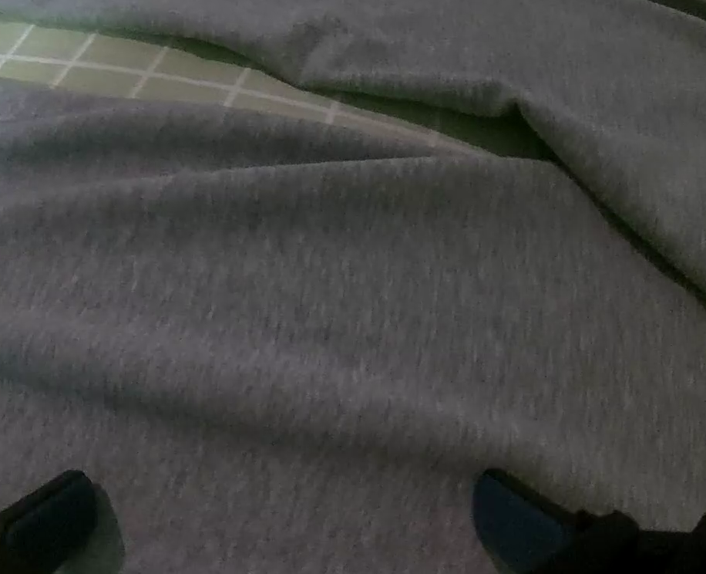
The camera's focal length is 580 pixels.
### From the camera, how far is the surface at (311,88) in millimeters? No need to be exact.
It's roughly 194 mm from the lens.

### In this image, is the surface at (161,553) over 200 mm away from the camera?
no

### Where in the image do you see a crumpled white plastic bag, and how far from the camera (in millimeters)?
I don't see a crumpled white plastic bag.

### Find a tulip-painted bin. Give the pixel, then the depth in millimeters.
This photo doesn't show any tulip-painted bin.

